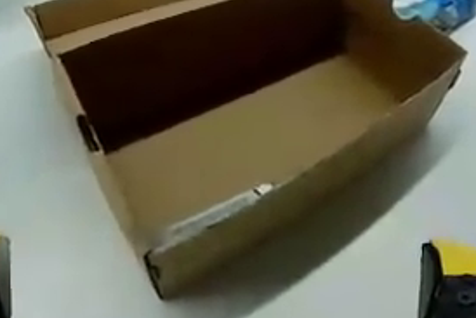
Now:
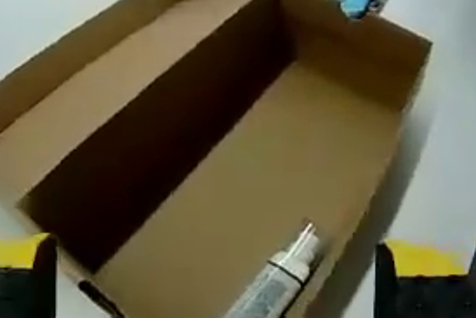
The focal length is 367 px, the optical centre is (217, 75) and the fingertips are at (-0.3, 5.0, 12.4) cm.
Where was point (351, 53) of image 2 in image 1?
[394, 55]
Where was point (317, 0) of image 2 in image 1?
out of view
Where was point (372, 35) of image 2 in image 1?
[415, 38]
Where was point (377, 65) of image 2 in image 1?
[414, 67]
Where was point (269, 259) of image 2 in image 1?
[254, 187]
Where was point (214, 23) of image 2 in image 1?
out of view
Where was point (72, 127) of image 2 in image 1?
[126, 25]
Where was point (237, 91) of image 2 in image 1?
[281, 57]
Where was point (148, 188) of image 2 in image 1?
[175, 105]
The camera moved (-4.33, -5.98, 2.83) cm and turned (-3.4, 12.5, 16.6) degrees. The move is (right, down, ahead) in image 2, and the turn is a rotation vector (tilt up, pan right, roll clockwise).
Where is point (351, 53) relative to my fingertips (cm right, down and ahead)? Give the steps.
Same point in image 1: (394, 55)
Lens distortion: too large to triangulate
Depth by eye ≈ 32.5 cm
Right of the camera ≈ 12.5 cm
Down from the camera ≈ -2.1 cm
From the fingertips = (right, down, depth) - fingertips = (12.5, -2.1, 32.5) - (-0.3, 5.0, 12.4) = (12.8, -7.1, 20.1) cm
Between the fingers? no
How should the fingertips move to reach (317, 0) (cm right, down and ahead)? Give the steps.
Same point in image 1: out of view, so can't triangulate
Depth by eye ≈ 31.7 cm
Right of the camera ≈ 9.0 cm
Down from the camera ≈ -6.7 cm
From the fingertips = (right, down, depth) - fingertips = (9.0, -6.7, 31.7) - (-0.3, 5.0, 12.4) = (9.3, -11.7, 19.3) cm
Between the fingers? no
